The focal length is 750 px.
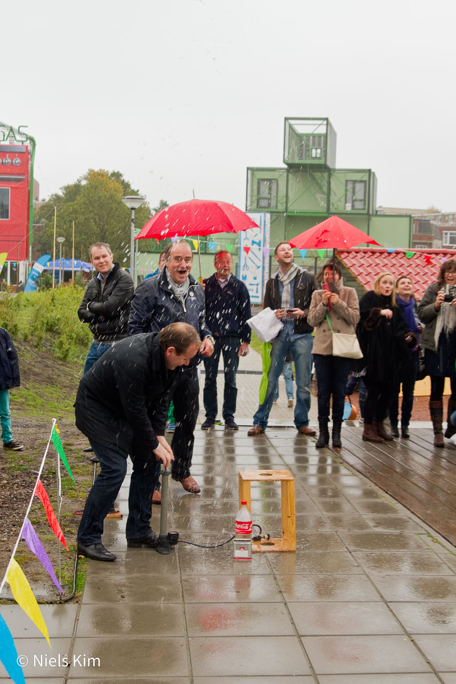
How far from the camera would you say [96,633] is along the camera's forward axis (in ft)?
12.2

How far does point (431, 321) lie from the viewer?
8.91 metres

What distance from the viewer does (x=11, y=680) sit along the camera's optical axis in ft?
10.8

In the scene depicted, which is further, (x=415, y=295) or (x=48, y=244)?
(x=48, y=244)

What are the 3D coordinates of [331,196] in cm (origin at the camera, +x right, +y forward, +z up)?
(631, 4606, 885)

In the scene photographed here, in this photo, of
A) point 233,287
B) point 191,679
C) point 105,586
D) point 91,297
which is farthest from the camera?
point 233,287

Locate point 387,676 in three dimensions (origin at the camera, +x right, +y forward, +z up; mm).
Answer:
(718, 3391, -1502)

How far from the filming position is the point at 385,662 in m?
3.52

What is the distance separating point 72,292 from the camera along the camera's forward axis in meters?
25.4

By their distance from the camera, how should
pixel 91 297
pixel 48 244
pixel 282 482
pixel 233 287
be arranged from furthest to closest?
pixel 48 244
pixel 233 287
pixel 91 297
pixel 282 482

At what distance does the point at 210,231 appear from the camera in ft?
28.6

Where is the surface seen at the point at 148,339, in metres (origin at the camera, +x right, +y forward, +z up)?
(-0.49, 4.69, 0.02)

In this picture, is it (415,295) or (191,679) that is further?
(415,295)

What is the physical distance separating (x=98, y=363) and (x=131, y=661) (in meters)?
1.90

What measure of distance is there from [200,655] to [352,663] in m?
0.71

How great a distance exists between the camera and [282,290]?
920 cm

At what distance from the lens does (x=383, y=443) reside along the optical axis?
8.95 m

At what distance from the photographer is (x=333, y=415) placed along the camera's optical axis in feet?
28.4

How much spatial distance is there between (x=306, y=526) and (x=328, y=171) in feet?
135

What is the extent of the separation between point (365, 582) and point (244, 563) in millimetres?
790

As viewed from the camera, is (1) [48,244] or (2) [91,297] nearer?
(2) [91,297]

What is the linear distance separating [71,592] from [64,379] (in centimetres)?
1094

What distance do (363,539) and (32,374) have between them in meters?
10.3
